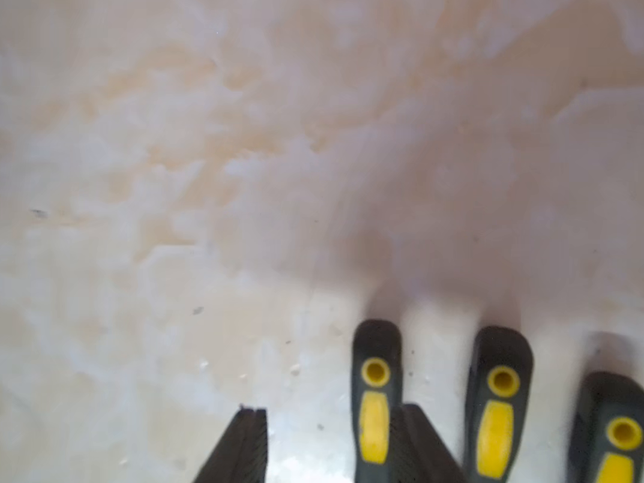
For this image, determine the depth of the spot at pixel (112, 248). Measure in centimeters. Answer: 14.9
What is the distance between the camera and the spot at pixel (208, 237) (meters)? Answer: 0.140
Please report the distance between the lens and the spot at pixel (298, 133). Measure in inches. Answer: 5.1
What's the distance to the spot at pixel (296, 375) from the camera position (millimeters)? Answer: 139
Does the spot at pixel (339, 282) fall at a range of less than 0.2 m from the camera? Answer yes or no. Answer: yes
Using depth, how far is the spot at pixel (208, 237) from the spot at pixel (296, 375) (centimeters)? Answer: 5.3
